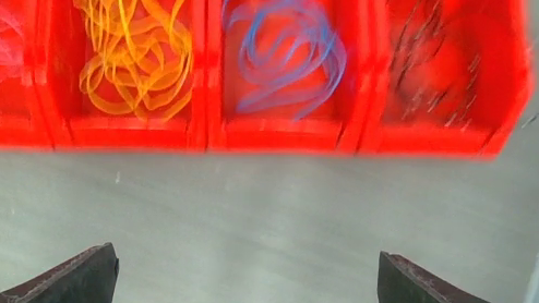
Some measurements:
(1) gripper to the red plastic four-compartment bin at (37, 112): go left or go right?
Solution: left
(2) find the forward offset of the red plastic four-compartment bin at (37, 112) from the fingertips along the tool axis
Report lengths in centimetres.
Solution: 19.4
